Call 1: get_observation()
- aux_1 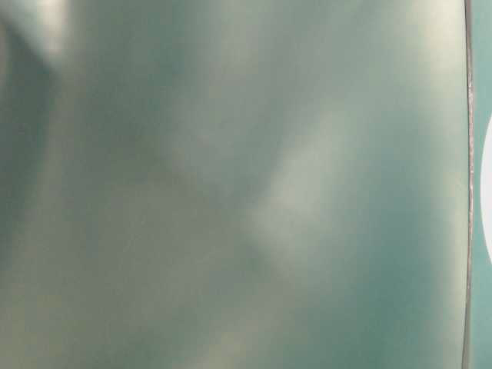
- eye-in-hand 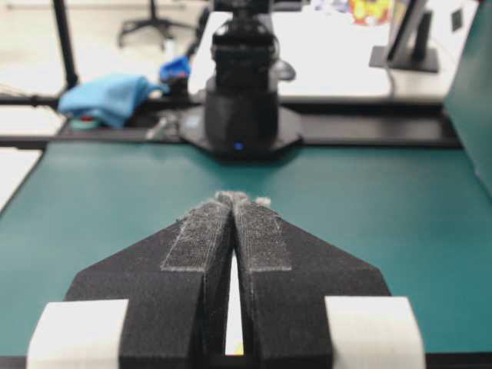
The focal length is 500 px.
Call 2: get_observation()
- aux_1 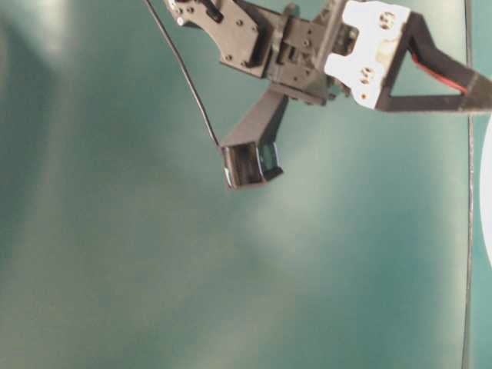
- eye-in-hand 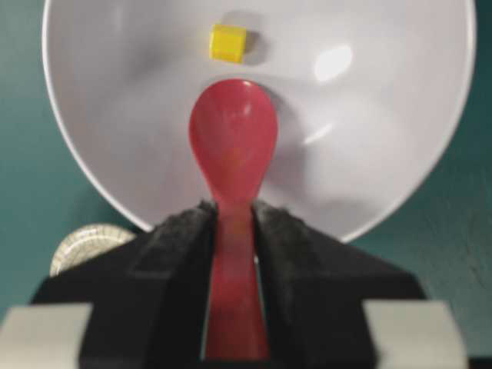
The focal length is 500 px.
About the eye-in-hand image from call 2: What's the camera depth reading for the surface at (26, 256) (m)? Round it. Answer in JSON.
{"estimate_m": 0.3}

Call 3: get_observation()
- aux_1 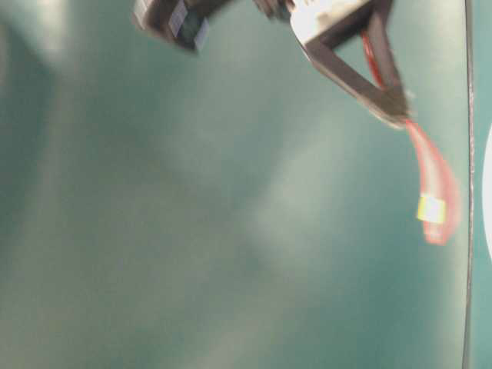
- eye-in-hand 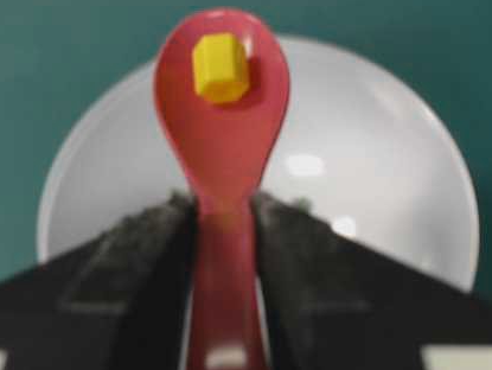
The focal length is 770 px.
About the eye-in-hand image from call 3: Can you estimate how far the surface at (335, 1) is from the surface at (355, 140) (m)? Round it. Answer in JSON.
{"estimate_m": 0.1}

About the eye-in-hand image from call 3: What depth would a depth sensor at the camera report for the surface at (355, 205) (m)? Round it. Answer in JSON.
{"estimate_m": 0.3}

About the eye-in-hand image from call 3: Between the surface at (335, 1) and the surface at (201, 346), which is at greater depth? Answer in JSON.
{"estimate": "surface at (335, 1)"}

